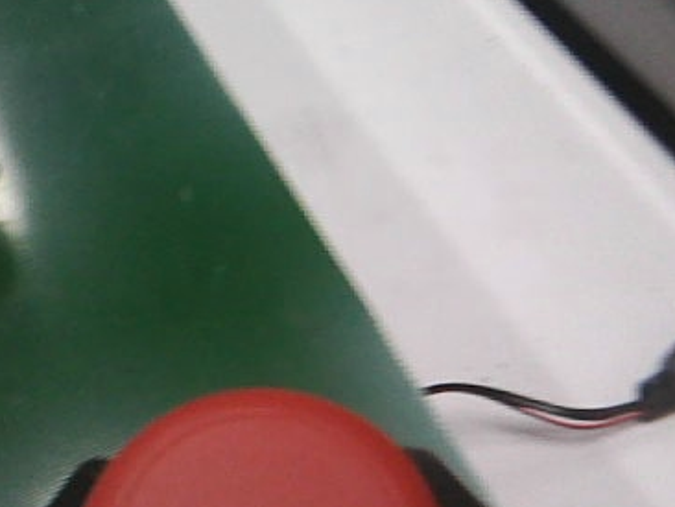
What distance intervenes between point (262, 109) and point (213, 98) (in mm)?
97

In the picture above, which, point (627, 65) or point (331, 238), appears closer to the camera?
point (331, 238)

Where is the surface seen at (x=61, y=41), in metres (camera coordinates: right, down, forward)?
(-0.094, -0.073, 0.306)

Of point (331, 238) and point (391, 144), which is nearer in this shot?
point (331, 238)

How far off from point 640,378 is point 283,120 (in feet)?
0.565

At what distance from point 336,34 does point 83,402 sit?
0.253 metres

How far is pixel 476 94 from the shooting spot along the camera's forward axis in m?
0.406

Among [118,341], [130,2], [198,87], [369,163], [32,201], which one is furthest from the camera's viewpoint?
[369,163]

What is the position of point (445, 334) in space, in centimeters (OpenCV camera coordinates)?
(3.8, 2.8, 32.3)

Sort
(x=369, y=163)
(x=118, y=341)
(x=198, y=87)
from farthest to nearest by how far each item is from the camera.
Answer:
(x=369, y=163), (x=198, y=87), (x=118, y=341)

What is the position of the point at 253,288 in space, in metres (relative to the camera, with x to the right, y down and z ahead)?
(-0.023, 0.010, 0.248)

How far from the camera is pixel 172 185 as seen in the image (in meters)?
0.269

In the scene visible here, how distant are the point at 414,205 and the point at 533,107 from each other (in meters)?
0.081

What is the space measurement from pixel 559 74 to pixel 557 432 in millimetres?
181

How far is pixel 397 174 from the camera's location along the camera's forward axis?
372 millimetres

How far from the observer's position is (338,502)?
0.284 feet

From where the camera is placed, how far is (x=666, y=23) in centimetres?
37.2

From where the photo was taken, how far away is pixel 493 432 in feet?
0.982

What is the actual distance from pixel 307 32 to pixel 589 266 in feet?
0.552

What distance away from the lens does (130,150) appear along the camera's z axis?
0.277 m

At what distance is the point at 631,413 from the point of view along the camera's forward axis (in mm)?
304

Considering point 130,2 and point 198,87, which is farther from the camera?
point 130,2

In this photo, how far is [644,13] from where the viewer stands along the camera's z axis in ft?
1.249
